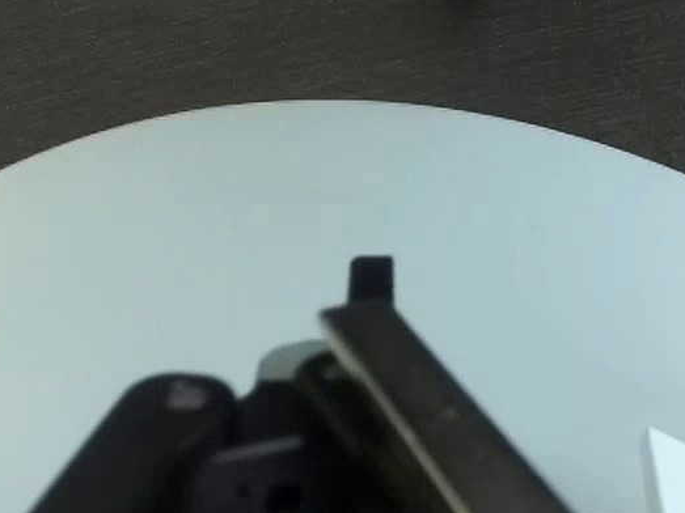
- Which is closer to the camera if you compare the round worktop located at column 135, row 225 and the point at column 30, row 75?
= round worktop located at column 135, row 225
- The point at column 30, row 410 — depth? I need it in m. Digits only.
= 0.58
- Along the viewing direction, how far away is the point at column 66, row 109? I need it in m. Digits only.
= 1.37
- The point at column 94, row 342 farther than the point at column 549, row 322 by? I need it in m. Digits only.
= 0.07
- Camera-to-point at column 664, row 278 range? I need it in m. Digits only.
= 0.47
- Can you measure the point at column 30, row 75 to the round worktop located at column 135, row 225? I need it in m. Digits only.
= 0.92
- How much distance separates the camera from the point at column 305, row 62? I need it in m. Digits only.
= 1.28
